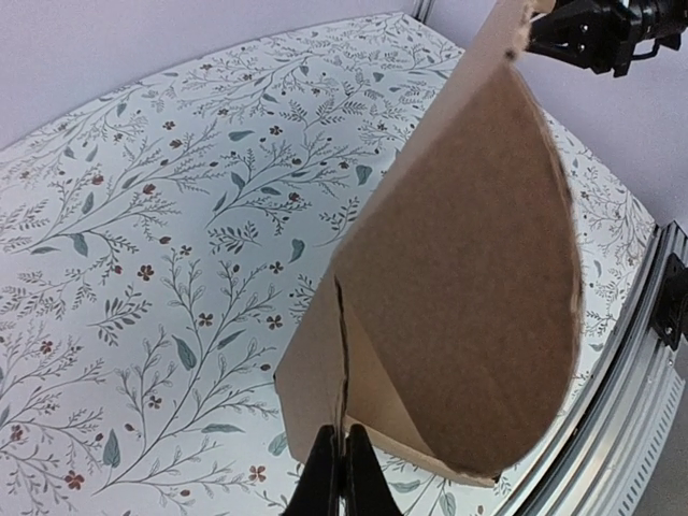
From where this photo was taken, how far away is the point at <261, 258>, in cm?
Answer: 35 cm
From where this photo was taken, how far away is the point at <219, 215>, in cm?
Answer: 37 cm
From where this photo was taken, how far away is the point at <212, 333>, in cm?
Answer: 30 cm
